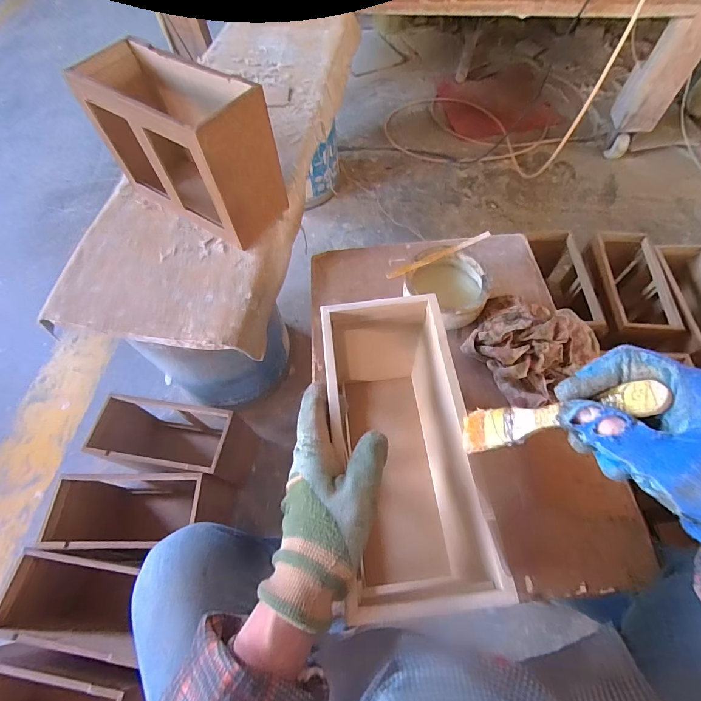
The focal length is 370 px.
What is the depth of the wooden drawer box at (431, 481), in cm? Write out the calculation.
Edges: (392, 299), (429, 616)
Real size across the view ≈ 36.5 cm
Size in the image = √((429 − 392)² + (616 − 299)²) = 319 px
Depth = focal length × real size / size in the image = 370 × 36.5 / 319 = 42.3 cm
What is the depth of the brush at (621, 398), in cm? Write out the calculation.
Edges: (462, 435), (669, 391)
Real size across the view ≈ 15.6 cm
Size in the image = √((669 − 462)² + (435 − 391)²) = 212 px
Depth = focal length × real size / size in the image = 370 × 15.6 / 212 = 27.2 cm
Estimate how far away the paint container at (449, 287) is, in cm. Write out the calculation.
Edges: (410, 272), (472, 322)
Real size across the view ≈ 13.1 cm
Size in the image = √((472 − 410)² + (322 − 272)²) = 80 px
Depth = focal length × real size / size in the image = 370 × 13.1 / 80 = 60.6 cm
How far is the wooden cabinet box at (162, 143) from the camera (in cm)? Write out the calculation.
Edges: (64, 73), (287, 202)
Real size across the view ≈ 43.1 cm
Size in the image = √((287 − 64)² + (202 − 73)²) = 258 px
Depth = focal length × real size / size in the image = 370 × 43.1 / 258 = 61.8 cm
